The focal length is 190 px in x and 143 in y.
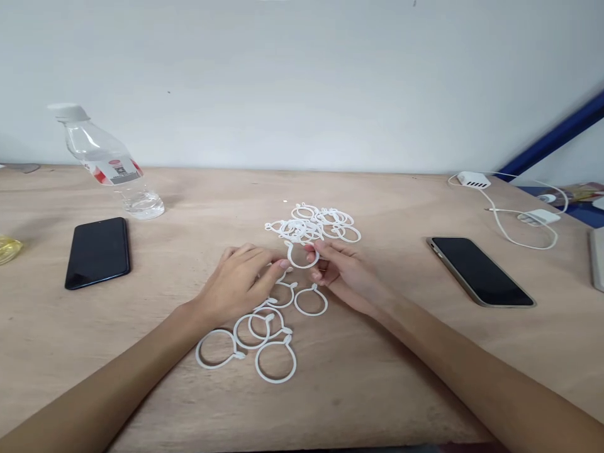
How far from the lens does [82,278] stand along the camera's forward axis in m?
0.354

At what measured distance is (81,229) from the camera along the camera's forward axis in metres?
0.359

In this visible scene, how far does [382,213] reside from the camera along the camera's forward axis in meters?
0.454

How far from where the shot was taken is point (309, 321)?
0.250 m

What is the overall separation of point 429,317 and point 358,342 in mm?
87

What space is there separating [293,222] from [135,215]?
1.008 ft

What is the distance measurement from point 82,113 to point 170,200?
0.719ft

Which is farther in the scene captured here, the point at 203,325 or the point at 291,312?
the point at 291,312

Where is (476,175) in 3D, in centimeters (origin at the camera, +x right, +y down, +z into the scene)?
(47.6, -18.7, 61.5)

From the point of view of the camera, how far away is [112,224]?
36.2 centimetres

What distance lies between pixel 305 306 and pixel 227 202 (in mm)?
307

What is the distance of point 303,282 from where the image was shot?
286mm

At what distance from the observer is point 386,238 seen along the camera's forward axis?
39.2cm

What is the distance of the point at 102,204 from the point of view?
1.193 feet

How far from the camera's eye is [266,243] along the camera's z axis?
0.340 meters

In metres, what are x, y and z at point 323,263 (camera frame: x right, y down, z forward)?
(0.028, 0.066, 0.274)

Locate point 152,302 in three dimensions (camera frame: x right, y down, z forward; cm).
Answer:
(-19.7, 13.3, 23.2)

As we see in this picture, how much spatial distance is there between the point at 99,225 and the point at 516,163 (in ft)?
3.649

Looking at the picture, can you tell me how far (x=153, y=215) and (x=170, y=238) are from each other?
8.9 cm
